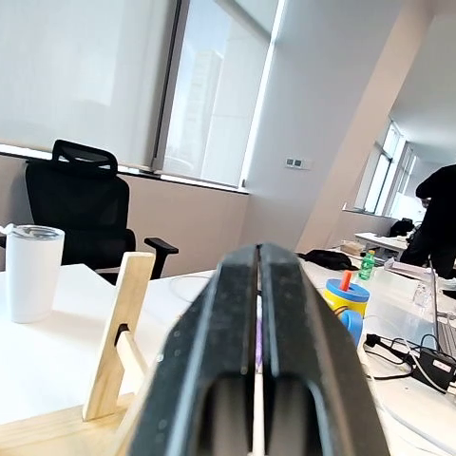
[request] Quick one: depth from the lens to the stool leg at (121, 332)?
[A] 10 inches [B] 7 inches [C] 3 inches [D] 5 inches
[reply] [A]
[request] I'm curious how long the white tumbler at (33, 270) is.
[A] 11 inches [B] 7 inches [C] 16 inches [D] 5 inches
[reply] [B]
